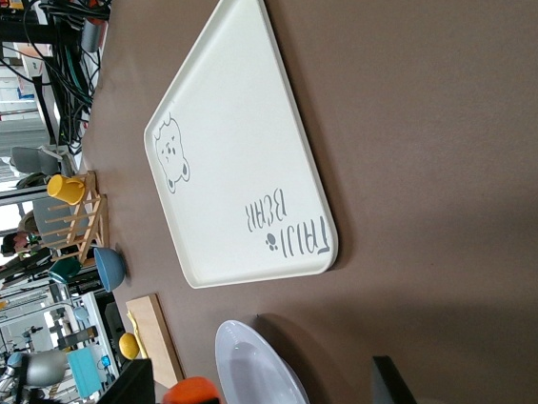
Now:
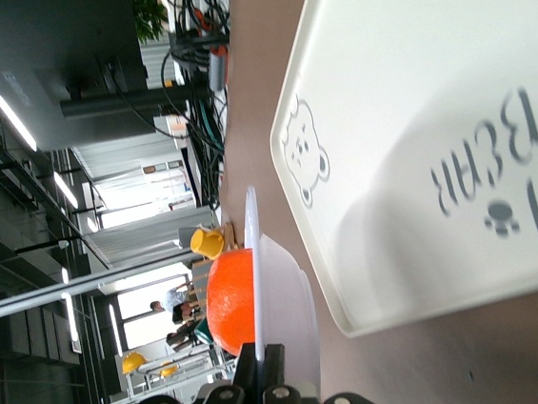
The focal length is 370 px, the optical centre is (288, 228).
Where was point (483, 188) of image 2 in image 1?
[265, 225]
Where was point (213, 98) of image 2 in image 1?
[83, 51]
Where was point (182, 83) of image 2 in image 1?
[45, 23]
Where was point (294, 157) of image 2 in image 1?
[164, 153]
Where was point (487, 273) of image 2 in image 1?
[265, 266]
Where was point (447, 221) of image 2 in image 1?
[250, 234]
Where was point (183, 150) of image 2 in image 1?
[35, 78]
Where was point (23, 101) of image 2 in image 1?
out of view
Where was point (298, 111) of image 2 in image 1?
[170, 124]
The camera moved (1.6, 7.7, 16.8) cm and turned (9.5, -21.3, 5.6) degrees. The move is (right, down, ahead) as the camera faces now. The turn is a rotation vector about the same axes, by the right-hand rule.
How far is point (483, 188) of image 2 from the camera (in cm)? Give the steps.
Match in image 1: (265, 225)
Lens distortion: small
With the camera's turn undone = (265, 225) rotated by (-9.5, 21.3, -5.6) degrees = (410, 284)
Disparity in y = 284 - 188 = 96 px
Pixels from centre = 284 - 228 = 56 px
Depth = (focal length * move down - pixels from centre * move ahead) / disparity = (370 * 7.7 - 56 * 16.8) / 96 = (2849 - 940.8) / 96 = 1908.2 / 96 = 19.9 cm
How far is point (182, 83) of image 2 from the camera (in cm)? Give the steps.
Match in image 1: (45, 23)
Lens distortion: small
With the camera's turn undone = (45, 23) rotated by (-9.5, 21.3, -5.6) degrees = (206, 134)
Disparity in y = 134 - 83 = 51 px
Pixels from centre = 134 - 228 = -94 px
Depth = (focal length * move down - pixels from centre * move ahead) / disparity = (370 * 7.7 - (-94) * 16.8) / 51 = (2849 - (-1579.2)) / 51 = 4428.2 / 51 = 86.8 cm
